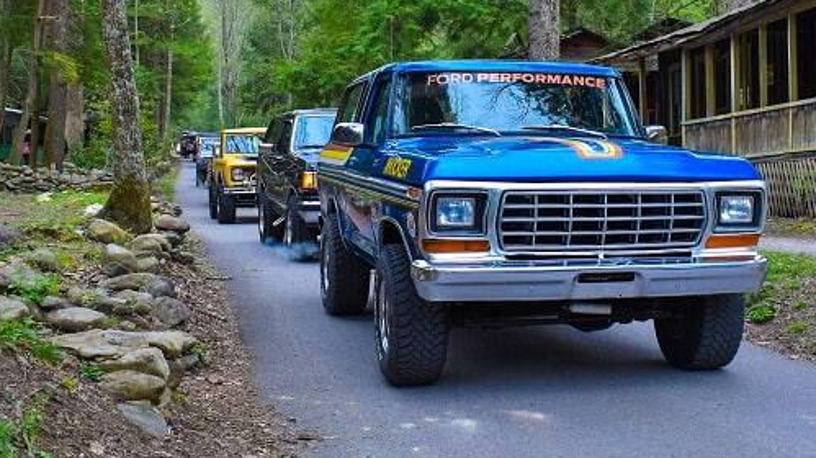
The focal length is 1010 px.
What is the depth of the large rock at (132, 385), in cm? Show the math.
Opposite edges: (99, 384), (166, 384)
Real size ≈ 35.9 cm
Size in the image = 166 − 99 = 67 px
Depth = focal length × real size / size in the image = 1010 × 35.9 / 67 = 541.2 cm
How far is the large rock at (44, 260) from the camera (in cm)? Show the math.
Opposite edges: (23, 258), (59, 261)
Real size ≈ 30.0 cm
Size in the image = √((59 − 23)² + (261 − 258)²) = 36 px
Depth = focal length × real size / size in the image = 1010 × 30.0 / 36 = 841.7 cm
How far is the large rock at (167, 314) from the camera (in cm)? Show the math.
Opposite edges: (150, 312), (189, 312)
Real size ≈ 29.6 cm
Size in the image = 189 − 150 = 39 px
Depth = focal length × real size / size in the image = 1010 × 29.6 / 39 = 766.6 cm
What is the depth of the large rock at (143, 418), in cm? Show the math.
Opposite edges: (120, 402), (164, 438)
Real size ≈ 28.7 cm
Size in the image = √((164 − 120)² + (438 − 402)²) = 57 px
Depth = focal length × real size / size in the image = 1010 × 28.7 / 57 = 508.5 cm
